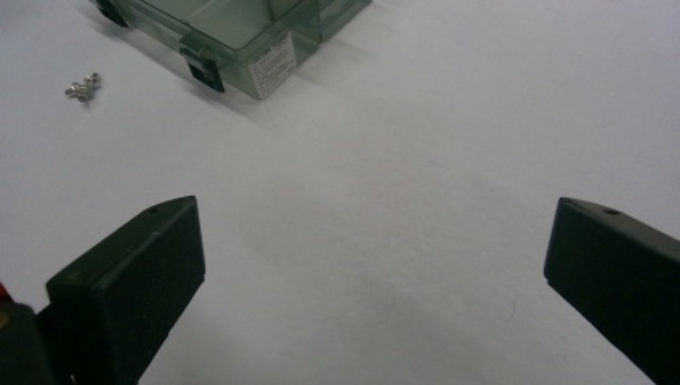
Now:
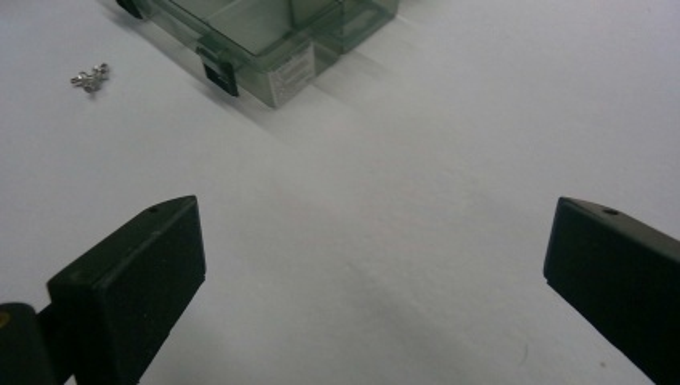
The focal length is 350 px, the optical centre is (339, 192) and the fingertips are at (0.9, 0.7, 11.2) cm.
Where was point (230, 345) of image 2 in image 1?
[236, 339]
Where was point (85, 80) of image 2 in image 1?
[78, 90]
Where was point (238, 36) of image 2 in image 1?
[218, 33]
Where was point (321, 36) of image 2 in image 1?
[298, 25]
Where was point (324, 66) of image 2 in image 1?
[306, 55]
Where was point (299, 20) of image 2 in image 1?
[277, 13]
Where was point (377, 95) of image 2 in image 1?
[359, 78]
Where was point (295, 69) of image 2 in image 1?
[276, 60]
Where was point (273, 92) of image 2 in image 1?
[256, 84]
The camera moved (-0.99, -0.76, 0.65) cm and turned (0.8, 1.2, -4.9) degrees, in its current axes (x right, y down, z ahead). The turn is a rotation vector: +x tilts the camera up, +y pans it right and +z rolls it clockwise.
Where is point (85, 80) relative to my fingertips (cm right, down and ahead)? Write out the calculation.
Match in image 1: (78, 90)
Lens distortion: small
With the camera's turn undone = (78, 90) rotated by (-0.8, -1.2, 4.9) degrees = (77, 71)
Disparity in y = 71 − 80 = -9 px, too small to triangulate
Estimated depth ≈ 23.0 cm
Right of the camera ≈ -16.9 cm
Down from the camera ≈ -7.4 cm
Offset = (right, down, depth) − fingertips = (-16.9, -7.4, 23.0) − (0.9, 0.7, 11.2) = (-17.8, -8.1, 11.8) cm
Between the fingers? no
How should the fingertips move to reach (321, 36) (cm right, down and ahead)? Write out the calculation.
Match in image 1: (298, 25)
Lens distortion: small
With the camera's turn undone = (298, 25) rotated by (-0.8, -1.2, 4.9) degrees = (305, 27)
Disparity in x = 305 − 321 = -16 px
Pixels from centre = 305 − 339 = -34 px
Depth = (focal length × move right − pixels from centre × move ahead) ÷ disparity = (350 × (-0.99) − (-34) × 0.65) ÷ (-16) = (-346.5 − (-22.1)) ÷ (-16) = -324.4 ÷ (-16) = 20.3 cm
Right of the camera = (x − centre x) × depth ÷ focal length = (321 − 339) × 20.3 ÷ 350 = -1.0 cm
Down from the camera = (y − centre y) × depth ÷ focal length = (36 − 192) × 20.3 ÷ 350 = -9.0 cm
Offset = (right, down, depth) − fingertips = (-1.0, -9.0, 20.3) − (0.9, 0.7, 11.2) = (-1.9, -9.7, 9.1) cm
Between the fingers? no
